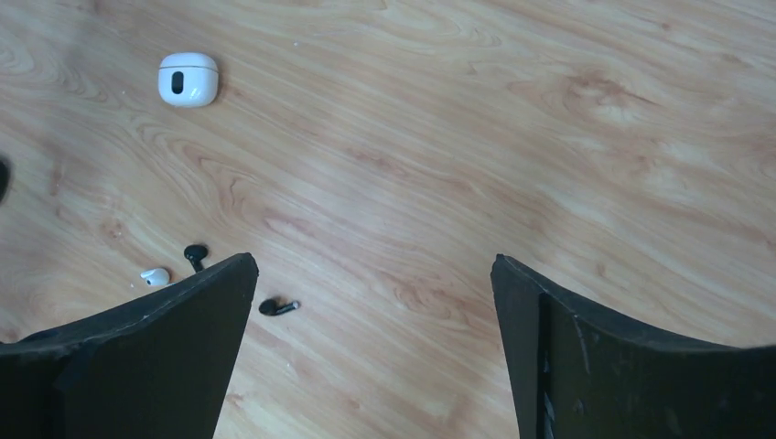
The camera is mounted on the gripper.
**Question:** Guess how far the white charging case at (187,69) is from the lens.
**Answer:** 12.9 inches

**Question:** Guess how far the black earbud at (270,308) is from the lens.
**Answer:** 12.8 inches

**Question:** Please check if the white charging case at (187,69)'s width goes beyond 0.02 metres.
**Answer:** Yes

